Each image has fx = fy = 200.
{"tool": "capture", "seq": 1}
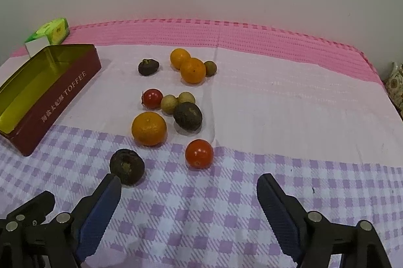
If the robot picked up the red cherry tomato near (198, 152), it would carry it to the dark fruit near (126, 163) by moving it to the left in the frame.
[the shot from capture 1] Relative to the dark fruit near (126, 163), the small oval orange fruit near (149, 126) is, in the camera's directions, 21 mm to the right, 38 mm up and 26 mm forward.
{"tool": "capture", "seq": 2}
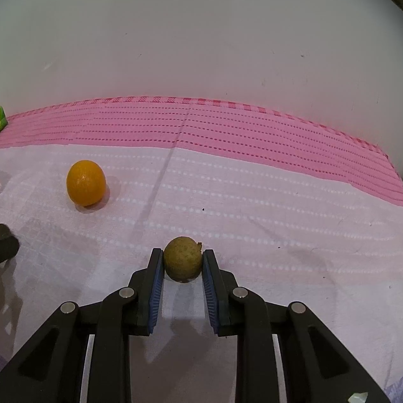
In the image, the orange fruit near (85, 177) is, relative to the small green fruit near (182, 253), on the left.
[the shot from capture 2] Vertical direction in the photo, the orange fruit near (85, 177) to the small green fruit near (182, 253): down.
